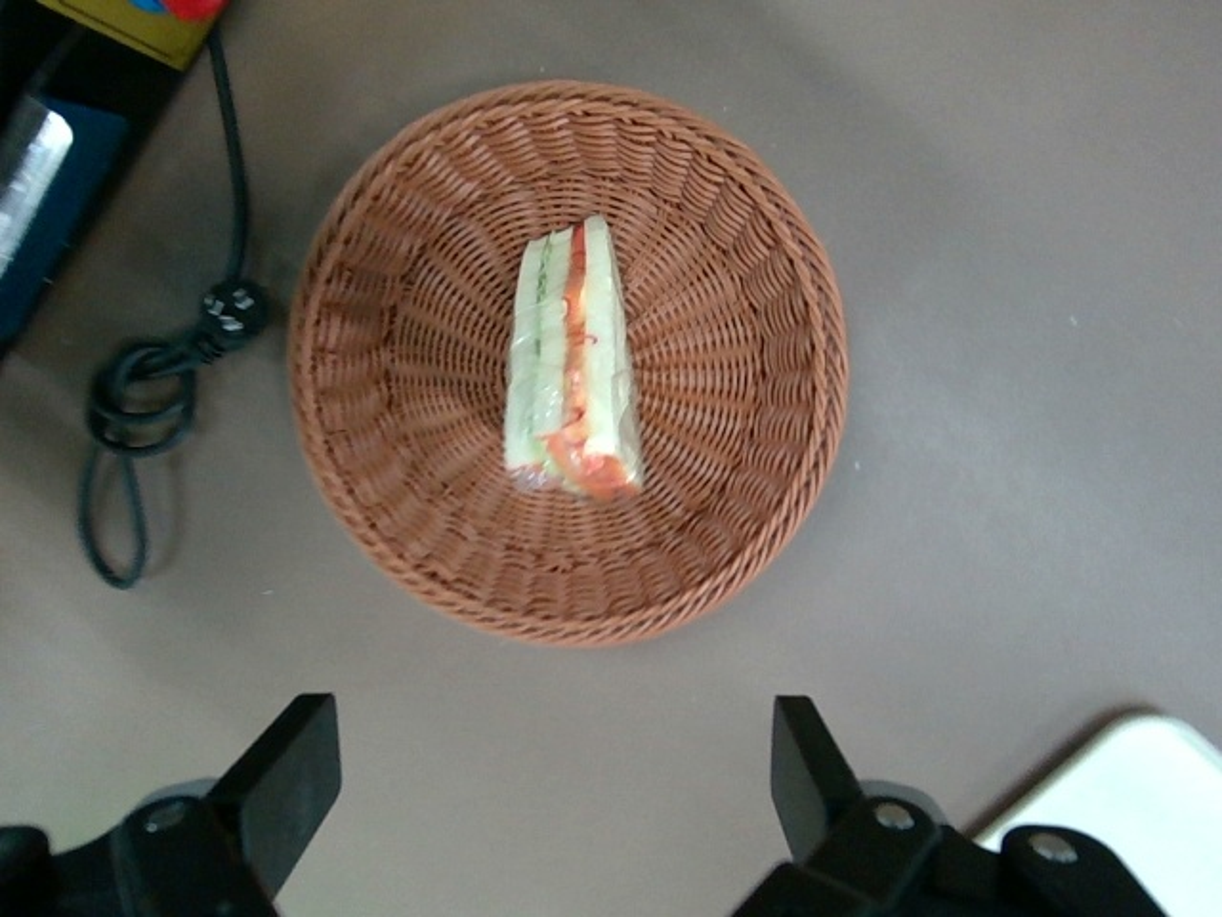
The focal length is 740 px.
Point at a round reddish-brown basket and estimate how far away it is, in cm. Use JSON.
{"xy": [394, 516], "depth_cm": 42.6}
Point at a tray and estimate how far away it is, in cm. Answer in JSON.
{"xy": [1144, 801], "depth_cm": 46.3}
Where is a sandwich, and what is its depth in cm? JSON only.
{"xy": [568, 363], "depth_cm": 33.4}
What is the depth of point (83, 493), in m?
0.471
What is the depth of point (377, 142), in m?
0.418
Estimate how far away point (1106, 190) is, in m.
0.394
